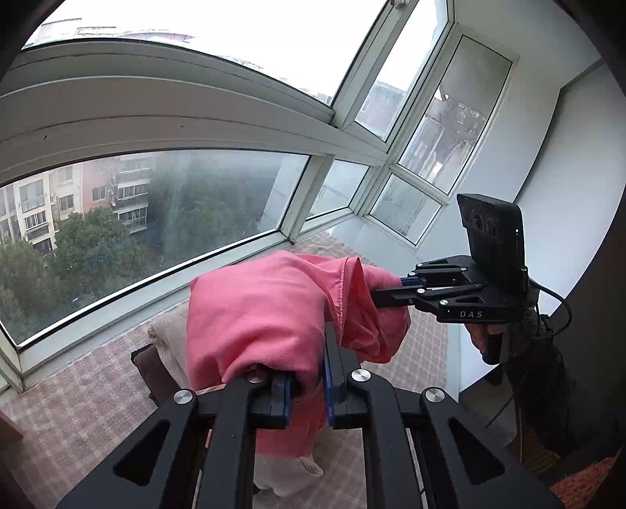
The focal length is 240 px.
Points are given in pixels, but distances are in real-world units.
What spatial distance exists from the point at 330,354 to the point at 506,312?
17.0 cm

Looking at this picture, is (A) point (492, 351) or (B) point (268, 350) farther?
(A) point (492, 351)

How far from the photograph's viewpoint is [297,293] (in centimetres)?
12.5

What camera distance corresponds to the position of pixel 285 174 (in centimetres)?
62.4

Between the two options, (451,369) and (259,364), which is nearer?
(259,364)

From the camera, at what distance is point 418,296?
7.72 inches

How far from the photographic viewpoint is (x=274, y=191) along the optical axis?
2.107ft

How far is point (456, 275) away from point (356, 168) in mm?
945

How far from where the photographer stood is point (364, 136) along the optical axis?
737mm

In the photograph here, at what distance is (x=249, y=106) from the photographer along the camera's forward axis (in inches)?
11.43

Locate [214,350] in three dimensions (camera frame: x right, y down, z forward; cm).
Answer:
(-4.3, 3.9, 10.0)

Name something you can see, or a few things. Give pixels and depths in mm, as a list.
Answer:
- pink garment (266, 313): 109 mm

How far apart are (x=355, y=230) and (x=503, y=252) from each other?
1.016 meters

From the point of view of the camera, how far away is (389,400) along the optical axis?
0.236 feet

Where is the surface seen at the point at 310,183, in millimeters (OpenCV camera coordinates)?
(2, -240, 686)

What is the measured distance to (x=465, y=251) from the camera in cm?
109.2

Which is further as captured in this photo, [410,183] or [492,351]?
[410,183]
